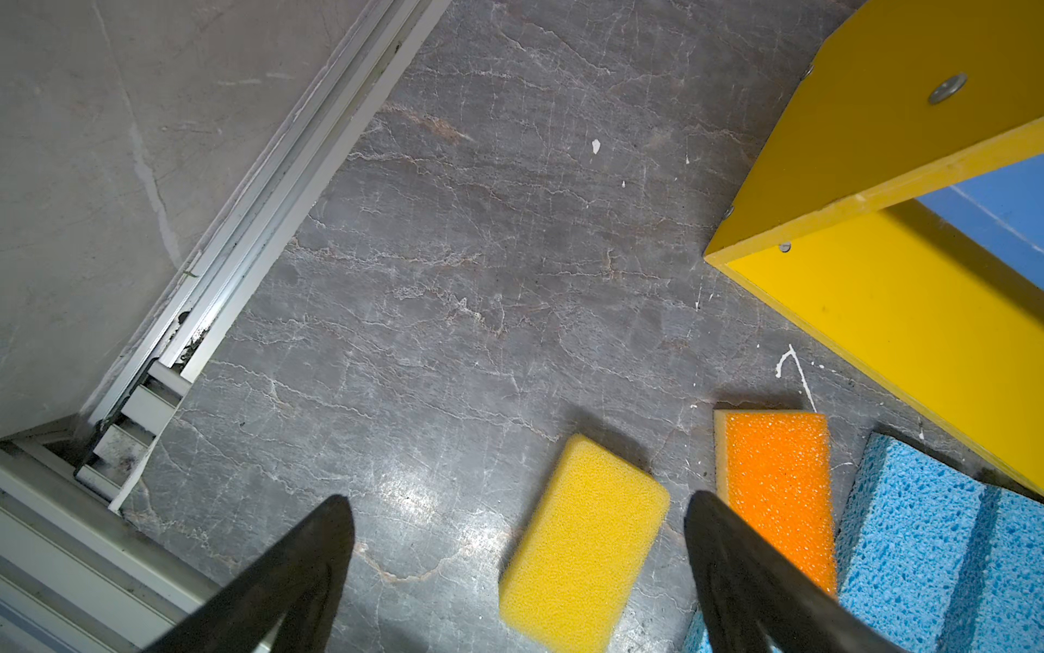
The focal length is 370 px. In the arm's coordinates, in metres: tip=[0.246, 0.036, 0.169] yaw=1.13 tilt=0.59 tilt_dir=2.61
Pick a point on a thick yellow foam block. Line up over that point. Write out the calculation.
Thick yellow foam block: pixel (585, 545)
Going straight down, the gripper lands at: (505, 419)
Offset right in the image ≈ 0.050 m
Offset up in the image ≈ -0.070 m
Image right, in the arm's axes = (cos(yaw), sin(yaw)) = (cos(1.13), sin(1.13)) = (0.427, 0.904)
Image up, in the arm's axes = (-sin(yaw), cos(yaw)) = (-0.904, 0.427)
Move = offset right * image right + offset up * image up = 0.050 * (0.427, 0.904) + (-0.070) * (-0.904, 0.427) = (0.085, 0.015) m
New position = tip + move = (0.246, 0.036) + (0.085, 0.015) = (0.331, 0.051) m
Length of the move = sqrt(0.085^2 + 0.015^2) = 0.086 m
Lined up already (within 0.02 m)? 0.086 >= 0.02, so no
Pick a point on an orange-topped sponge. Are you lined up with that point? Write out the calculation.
Orange-topped sponge: pixel (770, 445)
Going straight down, the gripper lands at: (505, 419)
Offset right in the image ≈ 0.177 m
Offset up in the image ≈ -0.016 m
Image right, in the arm's axes = (cos(yaw), sin(yaw)) = (cos(1.13), sin(1.13)) = (0.427, 0.904)
Image up, in the arm's axes = (-sin(yaw), cos(yaw)) = (-0.904, 0.427)
Move = offset right * image right + offset up * image up = 0.177 * (0.427, 0.904) + (-0.016) * (-0.904, 0.427) = (0.090, 0.153) m
New position = tip + move = (0.246, 0.036) + (0.090, 0.153) = (0.336, 0.189) m
Length of the move = sqrt(0.090^2 + 0.153^2) = 0.178 m
Lined up (within 0.02 m)? 0.178 >= 0.02, so no
